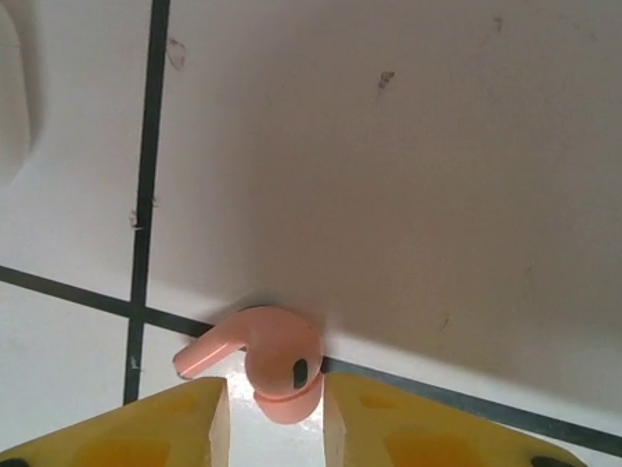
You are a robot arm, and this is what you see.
1. distance pixel <58, 96> and the tiled floor at <445, 140>
Report lengths in cm. No need to be exact.
8
2. distance pixel <599, 298> and pixel <308, 65>
Report lengths in cm. No need to be exact.
6
3. distance pixel <49, 129> and pixel <169, 180>
Report lengths in cm. No need to be exact.
3
